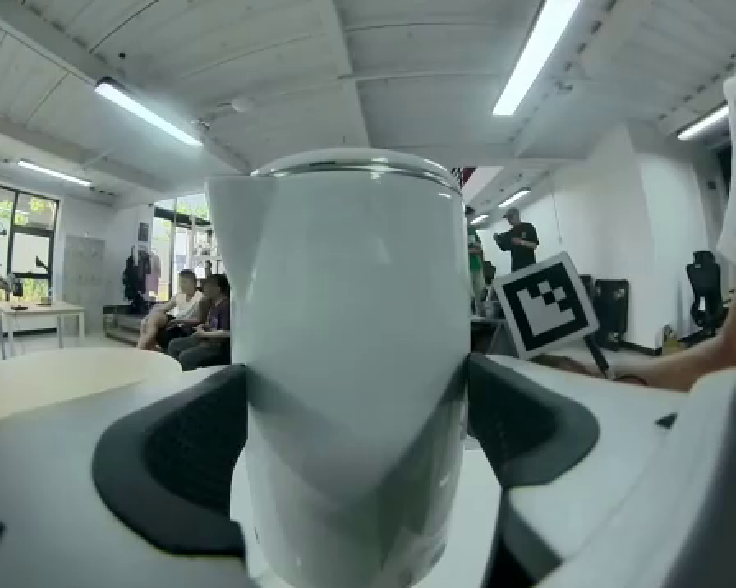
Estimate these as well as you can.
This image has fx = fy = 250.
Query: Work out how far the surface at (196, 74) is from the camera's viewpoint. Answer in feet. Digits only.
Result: 4.0
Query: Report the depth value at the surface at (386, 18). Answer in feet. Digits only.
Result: 3.2
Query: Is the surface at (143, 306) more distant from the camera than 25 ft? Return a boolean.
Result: False
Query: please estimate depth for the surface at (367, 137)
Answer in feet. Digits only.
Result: 7.4
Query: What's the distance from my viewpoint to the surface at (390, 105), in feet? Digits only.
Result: 6.4
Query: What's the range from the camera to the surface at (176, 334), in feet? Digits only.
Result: 7.0
